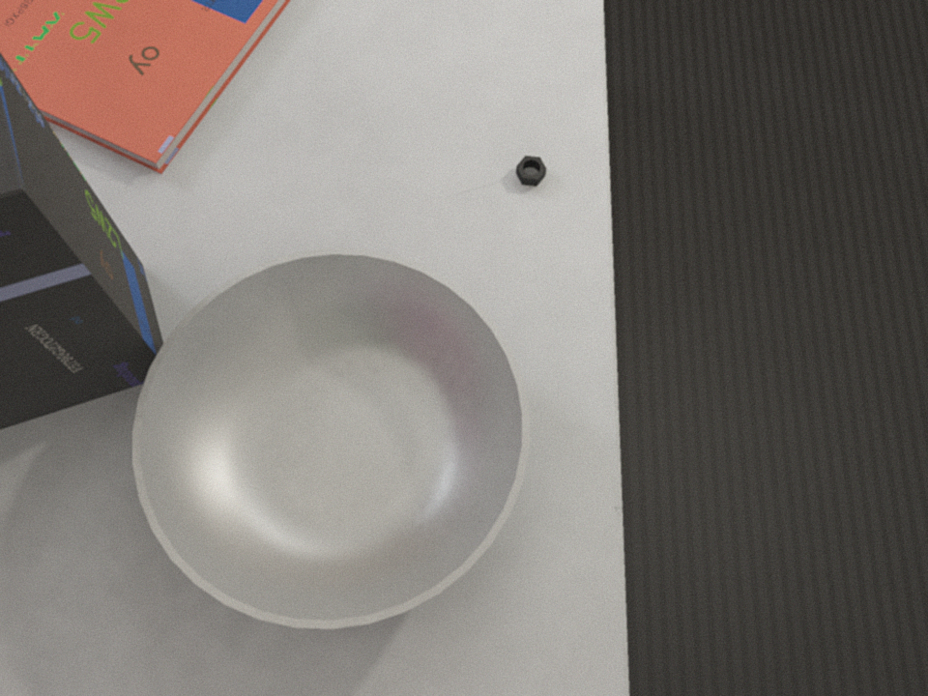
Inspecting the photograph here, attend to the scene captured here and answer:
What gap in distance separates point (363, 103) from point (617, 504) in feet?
0.766

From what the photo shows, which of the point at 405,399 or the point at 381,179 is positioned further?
the point at 381,179

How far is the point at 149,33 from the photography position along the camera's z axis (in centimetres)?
45.8

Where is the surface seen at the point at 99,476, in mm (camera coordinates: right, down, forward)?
(-154, 54, 383)

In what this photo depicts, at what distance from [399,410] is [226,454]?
75 mm

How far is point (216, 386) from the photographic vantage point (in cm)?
38.2

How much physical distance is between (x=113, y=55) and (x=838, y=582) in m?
0.910

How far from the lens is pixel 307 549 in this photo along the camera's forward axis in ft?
1.203

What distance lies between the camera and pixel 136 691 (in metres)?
0.351

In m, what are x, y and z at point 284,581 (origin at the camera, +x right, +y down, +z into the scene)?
(-0.069, 0.090, 0.351)

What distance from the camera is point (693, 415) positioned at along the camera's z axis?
108.0 cm

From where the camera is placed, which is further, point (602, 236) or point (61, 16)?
point (61, 16)

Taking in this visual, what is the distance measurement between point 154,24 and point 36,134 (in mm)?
190

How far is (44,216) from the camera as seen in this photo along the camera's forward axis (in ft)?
0.894

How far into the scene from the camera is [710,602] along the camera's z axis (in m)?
0.999

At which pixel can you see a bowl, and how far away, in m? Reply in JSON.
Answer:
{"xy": [331, 438], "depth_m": 0.387}

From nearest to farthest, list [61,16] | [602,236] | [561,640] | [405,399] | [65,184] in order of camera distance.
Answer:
[65,184], [561,640], [405,399], [602,236], [61,16]

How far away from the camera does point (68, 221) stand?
30.0 centimetres
